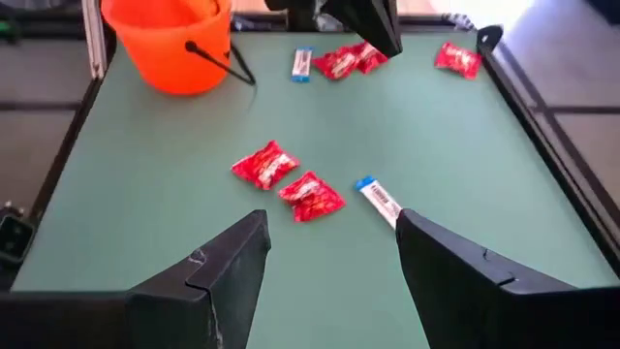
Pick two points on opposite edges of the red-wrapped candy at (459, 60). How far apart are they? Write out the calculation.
True span ≈ 8.2 cm
Edges: (439, 53), (478, 68)
Apparent span = √((478 - 439)² + (68 - 53)²) = 42 px
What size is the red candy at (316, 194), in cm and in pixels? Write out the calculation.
True span ≈ 6.2 cm
Edges: (294, 209), (330, 186)
Apparent span = √((330 - 294)² + (209 - 186)²) = 43 px
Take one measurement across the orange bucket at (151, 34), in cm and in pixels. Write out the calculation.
True span ≈ 15.2 cm
Edges: (125, 47), (230, 47)
Apparent span = 230 - 125 = 105 px
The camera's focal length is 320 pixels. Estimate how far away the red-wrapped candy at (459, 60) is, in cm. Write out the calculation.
Distance = focal length × true span / apparent span = 320 × 8.2 / 42 = 62.5 cm
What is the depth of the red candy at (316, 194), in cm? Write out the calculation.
Distance = focal length × true span / apparent span = 320 × 6.2 / 43 = 46.1 cm
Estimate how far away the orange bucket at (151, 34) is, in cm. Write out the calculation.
Distance = focal length × true span / apparent span = 320 × 15.2 / 105 = 46.3 cm
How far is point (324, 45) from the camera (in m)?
0.65
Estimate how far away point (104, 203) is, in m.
0.42
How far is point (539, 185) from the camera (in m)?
0.48
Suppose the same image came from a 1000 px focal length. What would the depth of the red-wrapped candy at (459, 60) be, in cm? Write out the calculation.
Distance = focal length × true span / apparent span = 1000 × 8.2 / 42 = 195.2 cm
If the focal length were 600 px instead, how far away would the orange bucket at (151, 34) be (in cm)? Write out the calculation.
Distance = focal length × true span / apparent span = 600 × 15.2 / 105 = 86.9 cm
